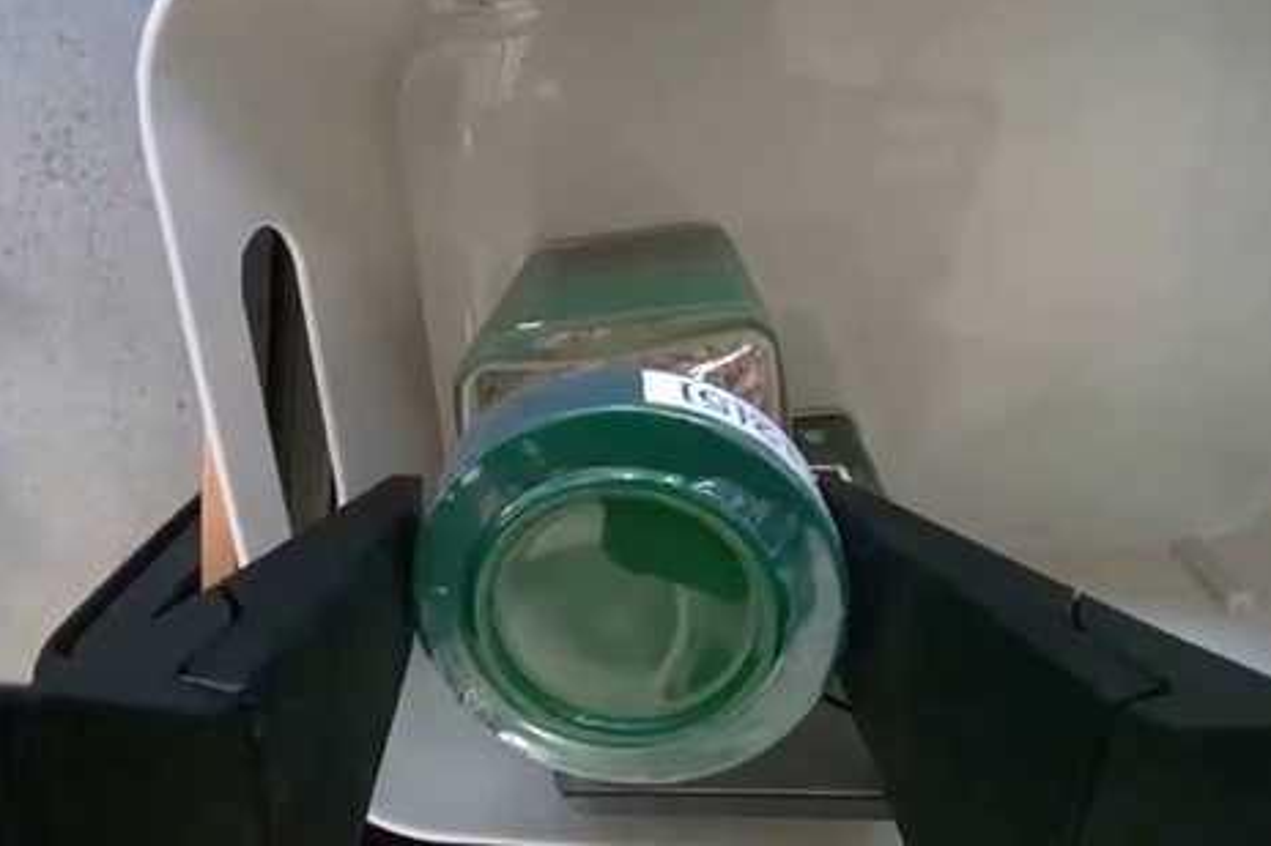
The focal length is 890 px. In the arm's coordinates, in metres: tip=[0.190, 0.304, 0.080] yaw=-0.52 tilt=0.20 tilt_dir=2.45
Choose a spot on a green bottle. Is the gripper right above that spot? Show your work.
Green bottle: pixel (634, 576)
Going straight down, the gripper lands at: (613, 516)
Gap right in the picture ≈ 0.004 m
Gap up in the picture ≈ 0.005 m (measured in the arm's xy plane; from this camera angle, the point appears below the landing spot)
Picture right, in the arm's axes = (cos(yaw), sin(yaw)) = (cos(-0.52), sin(-0.52)) = (0.868, -0.497)
Picture up, in the arm's axes = (-sin(yaw), cos(yaw)) = (0.497, 0.868)
Move = gap right × picture right + gap up × picture up = 0.004 × (0.868, -0.497) + 0.005 × (0.497, 0.868) = (0.006, 0.002) m
Goal = tip + move = (0.190, 0.304) + (0.006, 0.002) = (0.196, 0.306) m
Length of the move = √(0.006² + 0.002²) = 0.006 m
Lined up (within 0.02 m)? 0.006 < 0.02, so yes
